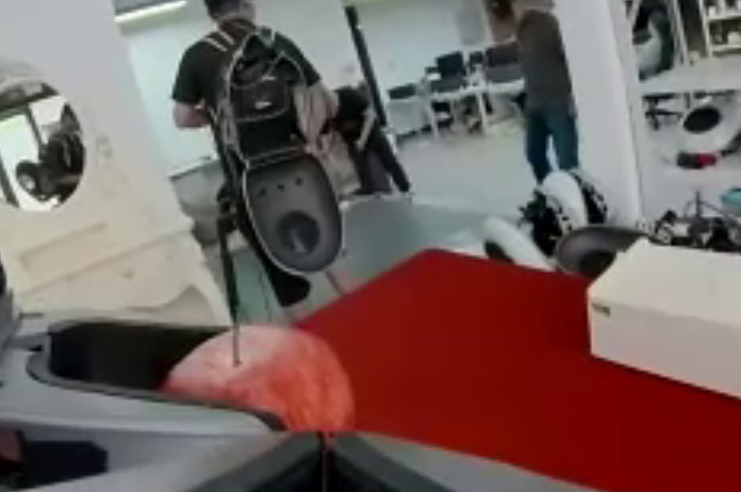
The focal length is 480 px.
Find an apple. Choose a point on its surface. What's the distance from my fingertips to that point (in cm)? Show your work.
Where the fingertips would meet: pixel (307, 434), depth: about 10.7 cm
Apple: pixel (266, 378), depth: about 16.8 cm
Forward = object depth - fingertip depth = 16.8 - 10.7 = 6.1 cm
Right of the fingertips: about -1.9 cm
Down from the fingertips: about 0.9 cm
Straight-line distance = sqrt(forward^2 + right^2 + down^2) = sqrt(6.1^2 + (-1.9)^2 + 0.9^2) = 6.5 cm
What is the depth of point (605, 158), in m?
2.130
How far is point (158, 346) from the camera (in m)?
0.213
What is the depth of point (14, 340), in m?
0.173
